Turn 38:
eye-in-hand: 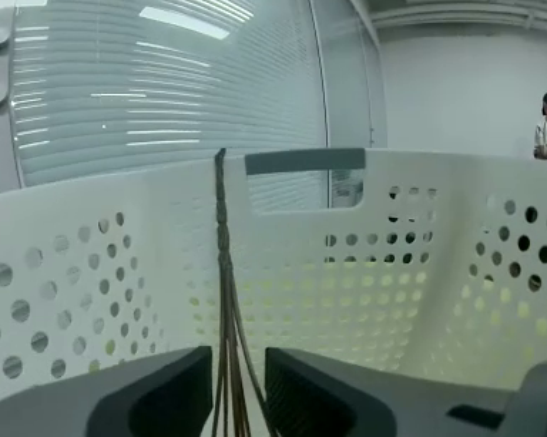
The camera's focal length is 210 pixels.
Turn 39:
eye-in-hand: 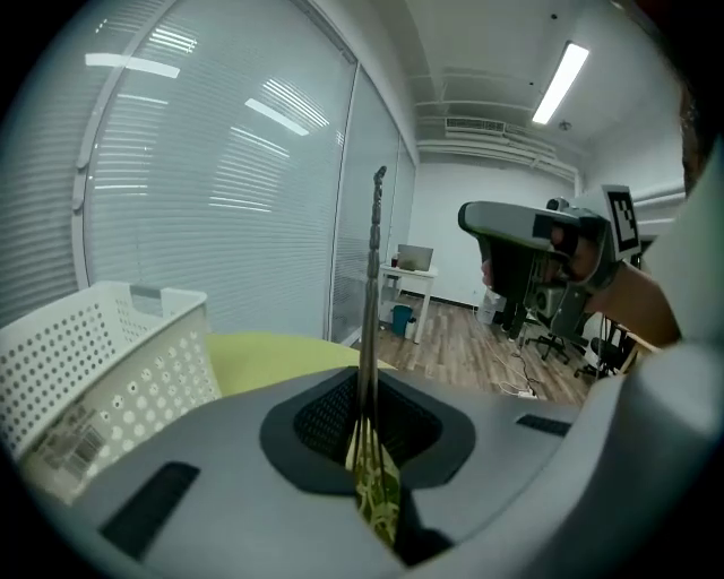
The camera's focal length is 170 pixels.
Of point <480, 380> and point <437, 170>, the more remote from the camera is point <437, 170>.
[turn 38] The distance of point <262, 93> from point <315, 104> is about 38.5cm.
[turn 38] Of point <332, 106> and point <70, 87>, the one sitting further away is point <332, 106>.
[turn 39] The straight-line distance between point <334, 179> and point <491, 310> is 299.8cm.
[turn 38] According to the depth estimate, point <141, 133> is 35.5cm from the camera.
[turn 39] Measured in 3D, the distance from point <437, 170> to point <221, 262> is 364.4cm.
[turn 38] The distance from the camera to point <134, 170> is 35.3cm.
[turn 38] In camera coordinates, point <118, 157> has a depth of 32.4cm.
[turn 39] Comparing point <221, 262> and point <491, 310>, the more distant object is point <491, 310>.
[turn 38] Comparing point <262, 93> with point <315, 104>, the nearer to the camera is point <262, 93>.
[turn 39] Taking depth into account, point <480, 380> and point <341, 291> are 147.6cm apart.
